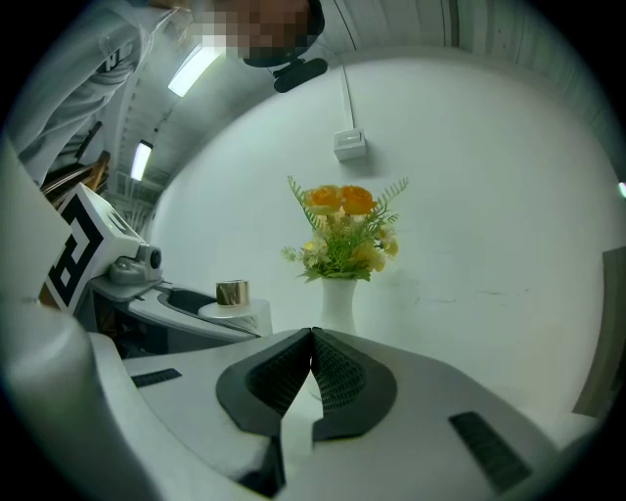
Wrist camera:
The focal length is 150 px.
The vector from the surface at <424, 184> to the surface at <361, 196> has a length of 269 mm.
The bottle located at <233, 299> is at a depth of 117 mm.
In the real scene, the surface at <380, 302> and the bottle located at <233, 299> are separated by 282 mm, point to point.
From the viewpoint of this photo, the surface at <424, 184> is 290 mm away.
Between the surface at <300, 122> and the surface at <380, 302>, the lens is nearest to the surface at <380, 302>.
Between the surface at <287, 126> and the surface at <374, 264>, the one lying at greater depth is the surface at <287, 126>.
